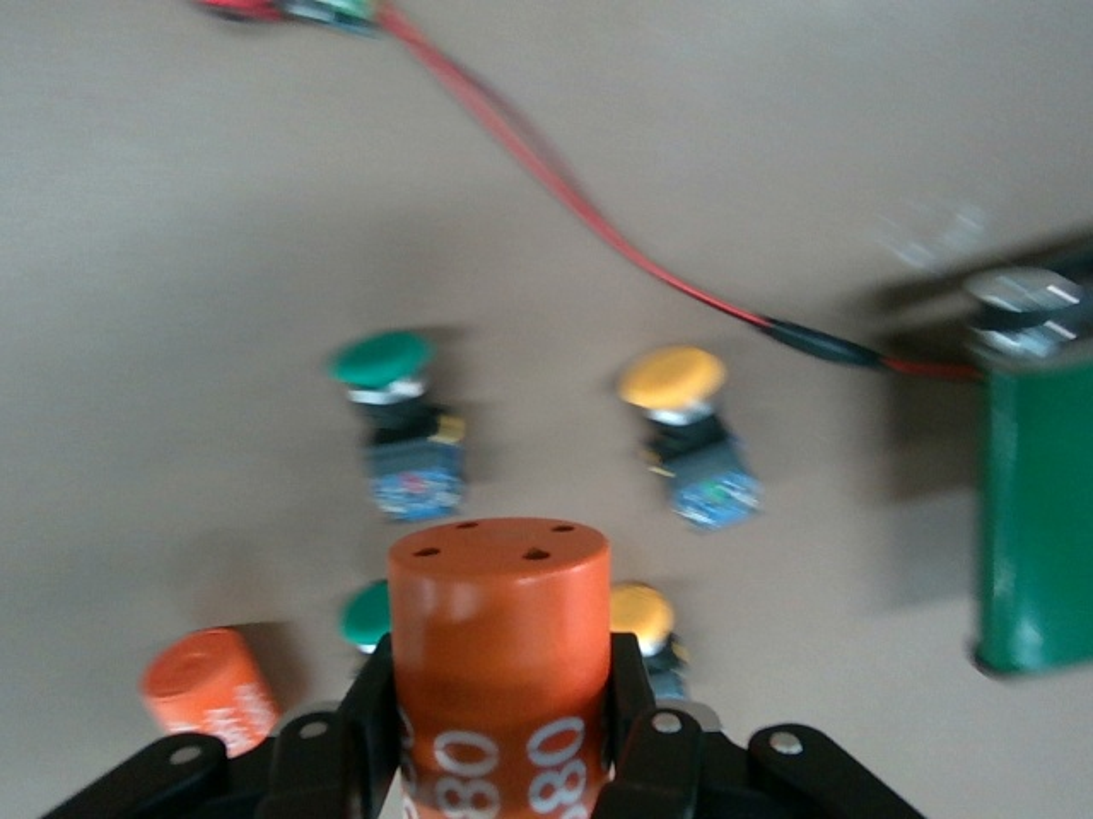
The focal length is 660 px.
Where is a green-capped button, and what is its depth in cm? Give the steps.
Position in the image: (381, 359)
Opposite edges: (336, 378), (426, 341)
Span in pixels = √((426 − 336)² + (378 − 341)²) = 97 px
Physical span ≈ 3.8 cm
Depth = focal length × physical span / span in pixels = 660 × 3.8 / 97 = 25.9 cm
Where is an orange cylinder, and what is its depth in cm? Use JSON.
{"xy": [502, 598], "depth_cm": 11.6}
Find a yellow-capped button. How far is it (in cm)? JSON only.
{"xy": [673, 376], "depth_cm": 27.2}
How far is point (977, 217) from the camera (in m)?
0.269
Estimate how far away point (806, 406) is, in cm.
30.4
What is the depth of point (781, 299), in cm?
28.2
